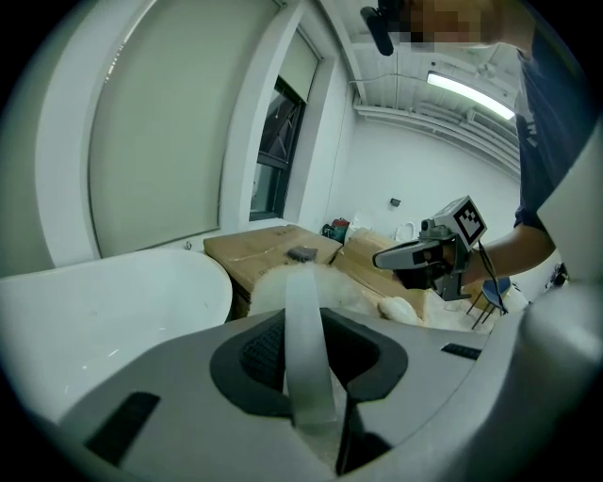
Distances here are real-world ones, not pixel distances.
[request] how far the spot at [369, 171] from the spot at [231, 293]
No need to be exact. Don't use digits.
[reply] two hundred eighty-eight centimetres
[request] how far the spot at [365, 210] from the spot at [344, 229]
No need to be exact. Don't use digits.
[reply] fifty-nine centimetres
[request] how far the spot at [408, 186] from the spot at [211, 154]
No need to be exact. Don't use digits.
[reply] two hundred ninety-three centimetres
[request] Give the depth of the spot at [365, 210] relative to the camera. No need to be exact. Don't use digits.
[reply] two hundred sixty-one centimetres
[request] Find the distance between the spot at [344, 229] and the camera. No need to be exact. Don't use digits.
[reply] two hundred fifty-five centimetres
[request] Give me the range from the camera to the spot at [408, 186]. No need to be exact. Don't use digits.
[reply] two hundred seventeen centimetres
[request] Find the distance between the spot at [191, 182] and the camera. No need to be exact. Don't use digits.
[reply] sixty-eight centimetres
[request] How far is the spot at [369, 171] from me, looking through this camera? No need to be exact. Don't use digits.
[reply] two hundred thirty-nine centimetres
